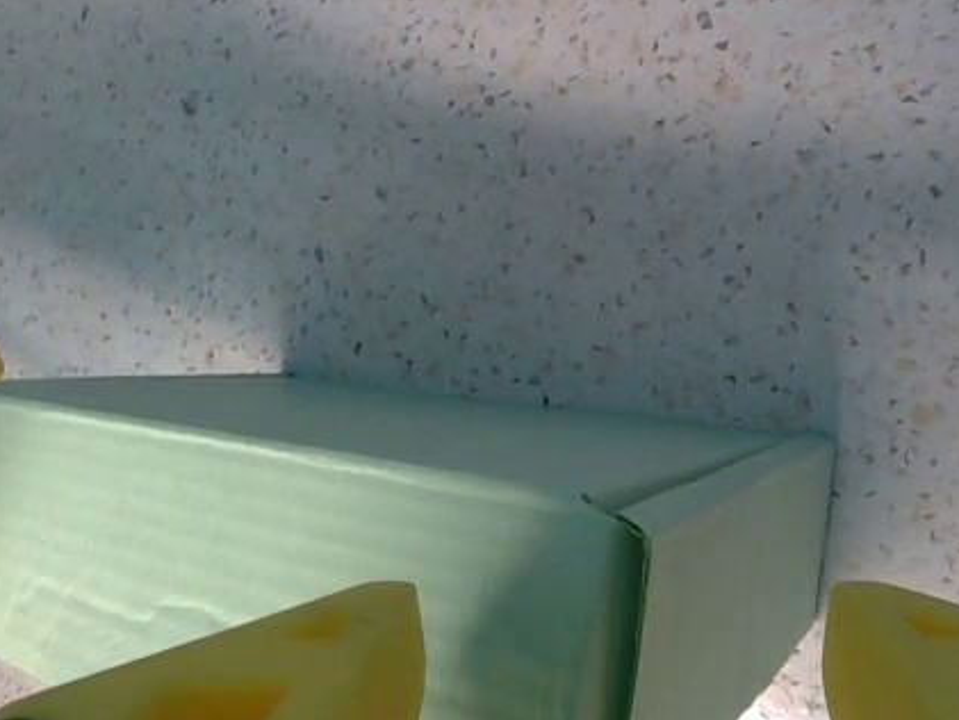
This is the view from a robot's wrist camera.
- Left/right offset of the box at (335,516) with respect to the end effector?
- Best guess: 0.037 metres to the left.
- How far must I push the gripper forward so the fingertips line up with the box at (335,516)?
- 0.022 metres along the approach axis.
